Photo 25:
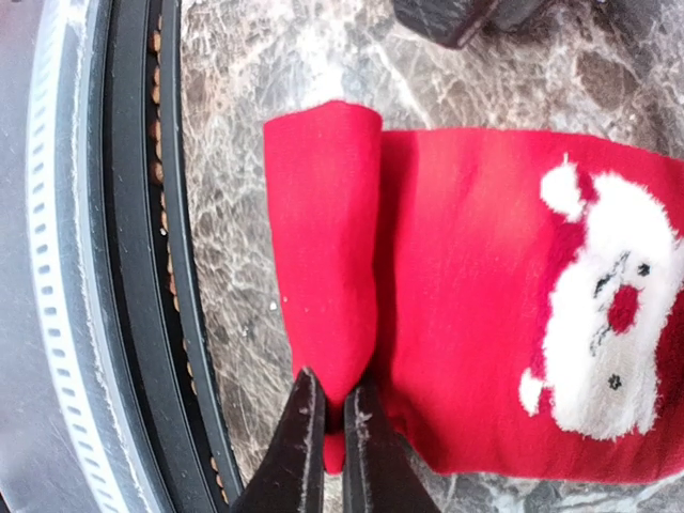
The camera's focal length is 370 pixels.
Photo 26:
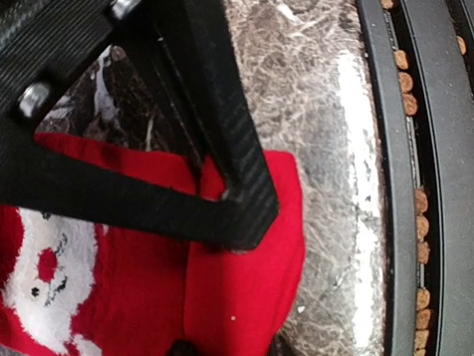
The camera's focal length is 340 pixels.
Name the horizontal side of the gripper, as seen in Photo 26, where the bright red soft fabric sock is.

left

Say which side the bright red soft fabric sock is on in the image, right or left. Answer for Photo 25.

right

